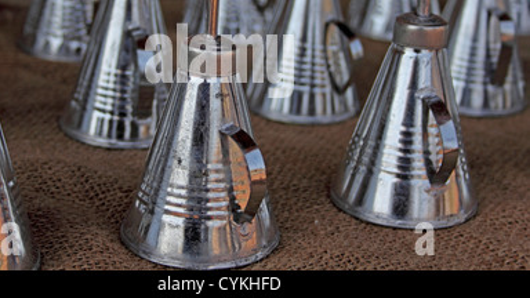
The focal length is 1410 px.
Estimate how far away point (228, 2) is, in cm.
95.7
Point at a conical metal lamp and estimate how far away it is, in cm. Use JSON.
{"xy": [203, 164], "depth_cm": 66.0}
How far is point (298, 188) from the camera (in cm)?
76.8
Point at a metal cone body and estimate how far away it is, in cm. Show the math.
Pixel: (409, 138)
Opposite edges: (400, 226), (420, 17)
Apparent size = √((420 − 400)² + (226 − 17)²) = 210 px
Real size ≈ 10.7 cm
Distance from the camera = focal length × real size / apparent size = 1410 × 10.7 / 210 = 71.8 cm
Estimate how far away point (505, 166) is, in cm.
81.4
